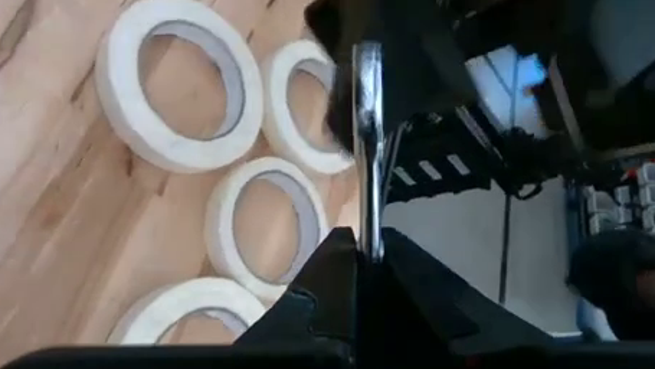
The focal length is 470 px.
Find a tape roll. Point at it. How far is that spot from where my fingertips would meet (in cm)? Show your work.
Where the fingertips would meet: at (362, 250), depth ≈ 11.0 cm
Tape roll: at (160, 15), depth ≈ 28.9 cm
Forward = object depth - fingertip depth = 28.9 - 11.0 = 17.9 cm
Right of the fingertips ≈ -10.9 cm
Down from the fingertips ≈ -11.5 cm
Total distance = √(forward² + right² + down²) = √(17.9² + (-10.9)² + (-11.5)²) = 23.9 cm
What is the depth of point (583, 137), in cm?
17.2
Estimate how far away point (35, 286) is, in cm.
22.9
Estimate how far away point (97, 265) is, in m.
0.252
